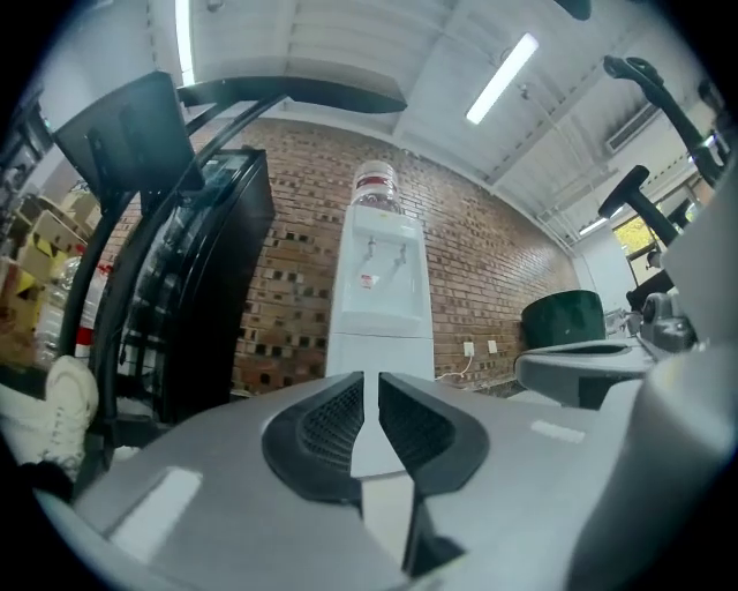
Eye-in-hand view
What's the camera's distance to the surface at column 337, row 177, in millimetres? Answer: Somewhere near 1122 mm.
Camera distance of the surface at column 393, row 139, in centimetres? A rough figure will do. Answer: Depth: 163 cm.
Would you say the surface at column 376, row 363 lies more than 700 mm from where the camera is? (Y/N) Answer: N
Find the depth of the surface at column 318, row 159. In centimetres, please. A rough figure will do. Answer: Estimated at 113 cm.
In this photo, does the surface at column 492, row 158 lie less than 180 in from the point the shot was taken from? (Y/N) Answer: Y
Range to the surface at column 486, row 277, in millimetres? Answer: It's 1271 mm away.
